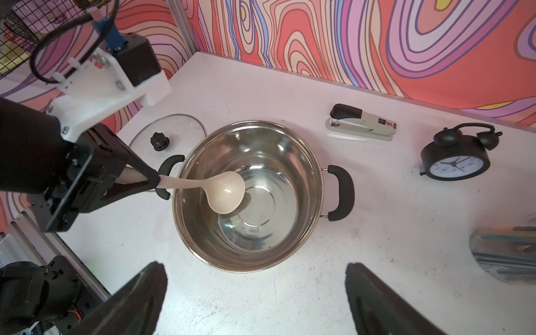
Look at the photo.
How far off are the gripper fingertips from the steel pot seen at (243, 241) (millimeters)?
about 315 mm
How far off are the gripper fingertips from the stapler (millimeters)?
about 443 mm
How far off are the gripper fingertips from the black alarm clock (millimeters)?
about 433 mm
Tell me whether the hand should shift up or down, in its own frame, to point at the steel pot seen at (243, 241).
down
